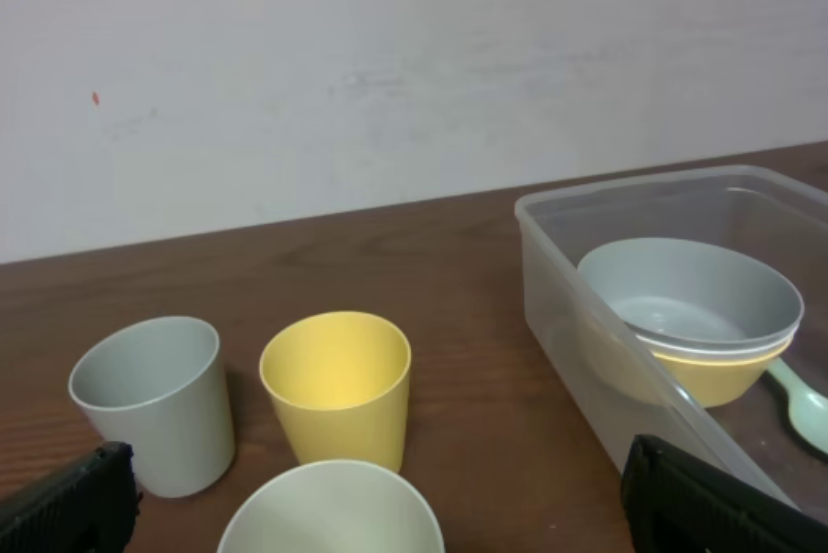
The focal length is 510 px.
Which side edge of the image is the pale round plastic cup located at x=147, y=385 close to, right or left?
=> left
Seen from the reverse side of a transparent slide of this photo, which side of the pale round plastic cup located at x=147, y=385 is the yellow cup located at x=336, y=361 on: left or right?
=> left
